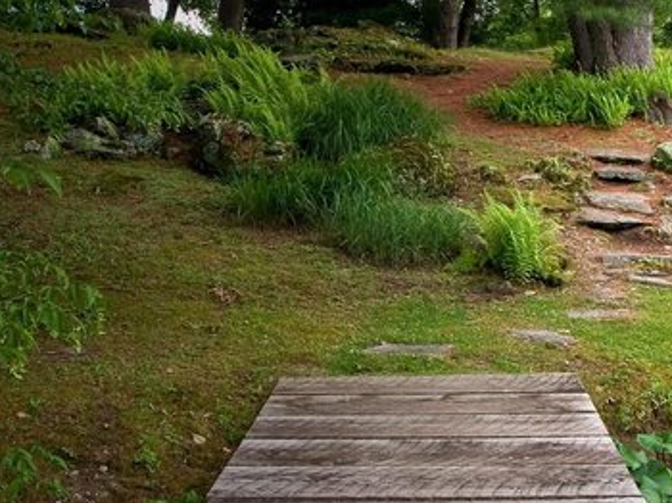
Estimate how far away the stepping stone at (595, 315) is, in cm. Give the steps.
Opposite edges: (566, 314), (633, 314)
Real size ≈ 33.5 cm
Size in pixels = 633 - 566 = 67 px
Focal length ≈ 910 px
Depth = focal length · real size / size in pixels = 910 · 33.5 / 67 = 455.0 cm
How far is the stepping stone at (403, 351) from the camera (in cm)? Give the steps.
Opposite edges: (364, 349), (452, 351)
Real size ≈ 38.3 cm
Size in pixels = √((452 - 364)² + (351 - 349)²) = 88 px
Depth = focal length · real size / size in pixels = 910 · 38.3 / 88 = 396.1 cm
